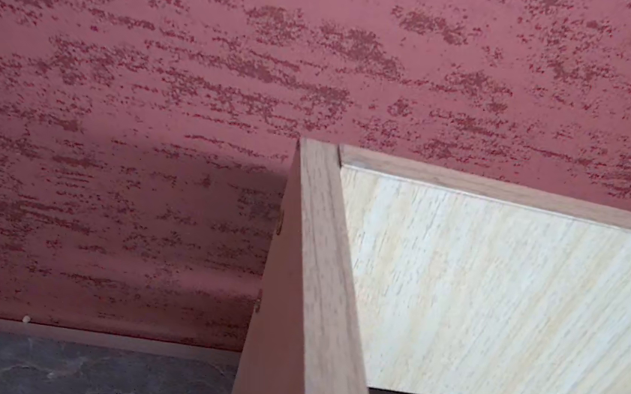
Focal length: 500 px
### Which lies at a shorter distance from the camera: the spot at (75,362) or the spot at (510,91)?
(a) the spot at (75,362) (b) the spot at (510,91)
b

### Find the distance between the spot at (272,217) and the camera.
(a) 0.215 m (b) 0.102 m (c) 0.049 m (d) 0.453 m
d

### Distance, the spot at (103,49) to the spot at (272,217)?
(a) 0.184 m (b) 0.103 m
a

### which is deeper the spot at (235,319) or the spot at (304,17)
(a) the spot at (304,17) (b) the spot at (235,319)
b

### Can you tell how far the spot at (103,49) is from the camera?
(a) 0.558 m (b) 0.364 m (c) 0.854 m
b

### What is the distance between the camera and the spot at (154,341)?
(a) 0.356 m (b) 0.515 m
b

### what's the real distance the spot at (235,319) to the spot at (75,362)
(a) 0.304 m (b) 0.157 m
b

